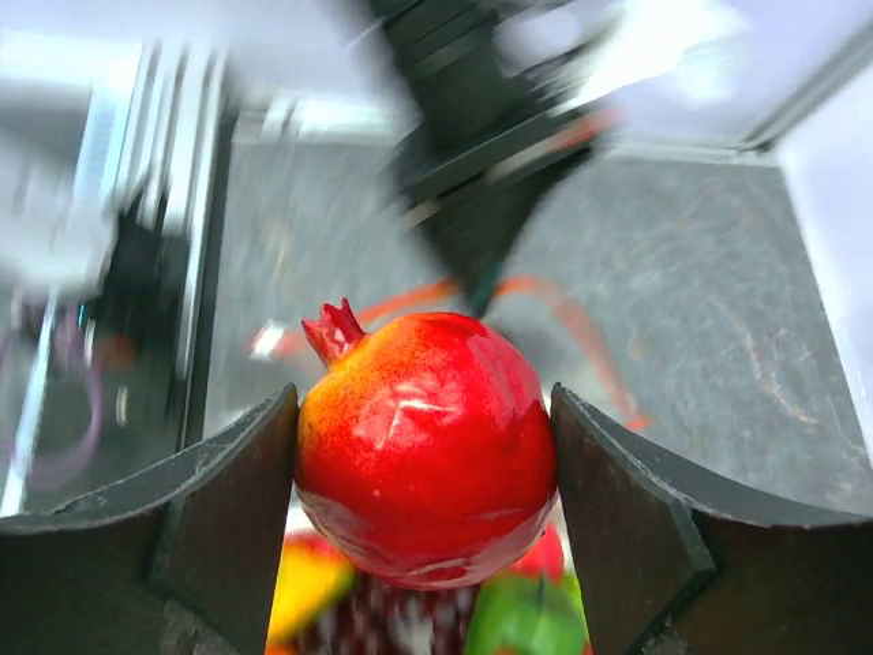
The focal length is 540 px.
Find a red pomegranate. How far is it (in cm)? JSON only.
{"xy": [426, 442], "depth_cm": 11.7}
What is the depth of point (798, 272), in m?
0.658
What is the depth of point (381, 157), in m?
0.612
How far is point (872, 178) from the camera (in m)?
0.614
